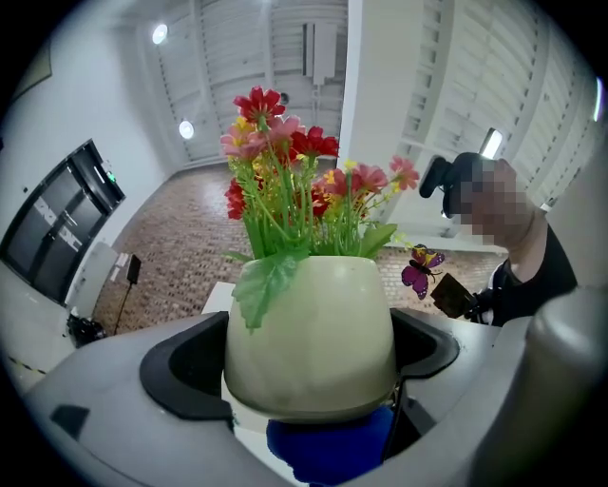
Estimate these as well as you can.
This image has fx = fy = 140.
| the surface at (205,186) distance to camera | 2.95 meters. |
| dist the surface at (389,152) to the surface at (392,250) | 1.34 meters. |
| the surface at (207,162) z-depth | 3.85 meters. |
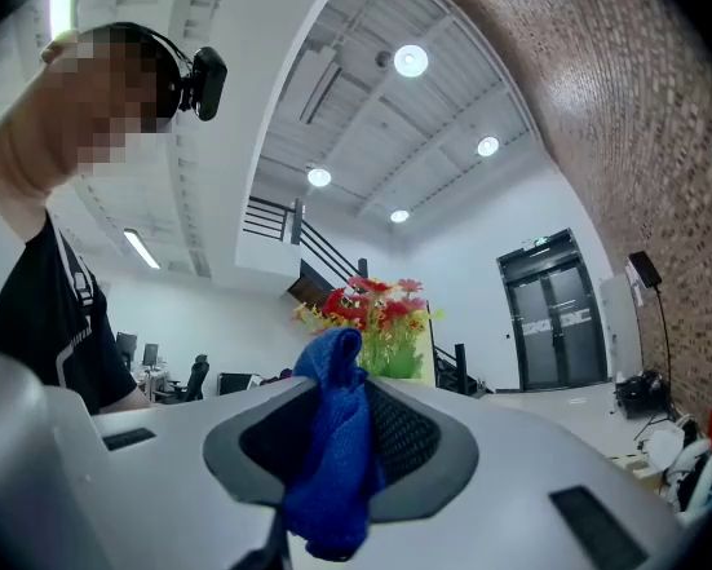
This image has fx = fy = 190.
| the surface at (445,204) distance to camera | 5.57 meters. |
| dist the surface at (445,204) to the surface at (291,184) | 4.75 meters. |
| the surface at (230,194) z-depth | 1.42 meters. |
